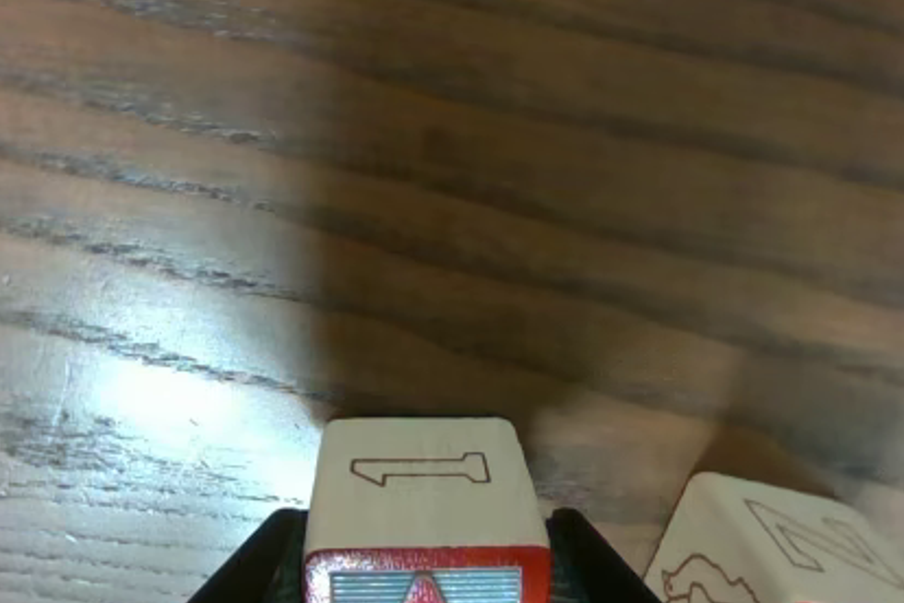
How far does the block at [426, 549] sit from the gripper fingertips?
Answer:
15 millimeters
